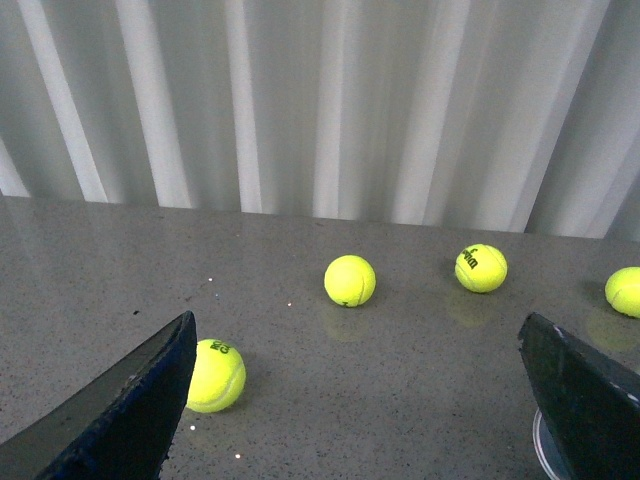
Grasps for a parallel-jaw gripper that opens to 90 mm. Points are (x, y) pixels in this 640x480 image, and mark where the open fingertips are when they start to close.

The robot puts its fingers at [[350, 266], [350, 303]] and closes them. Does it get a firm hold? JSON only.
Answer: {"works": true}

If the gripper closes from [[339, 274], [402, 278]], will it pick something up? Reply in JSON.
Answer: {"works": false, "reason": "finger_hits_object"}

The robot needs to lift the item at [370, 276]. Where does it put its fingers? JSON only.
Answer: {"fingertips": [[317, 280], [382, 285]]}

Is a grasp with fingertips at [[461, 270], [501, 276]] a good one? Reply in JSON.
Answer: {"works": false, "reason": "slips"}

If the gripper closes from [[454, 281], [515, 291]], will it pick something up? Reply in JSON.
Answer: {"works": false, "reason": "slips"}

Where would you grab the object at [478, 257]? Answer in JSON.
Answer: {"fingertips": [[452, 269], [510, 276]]}

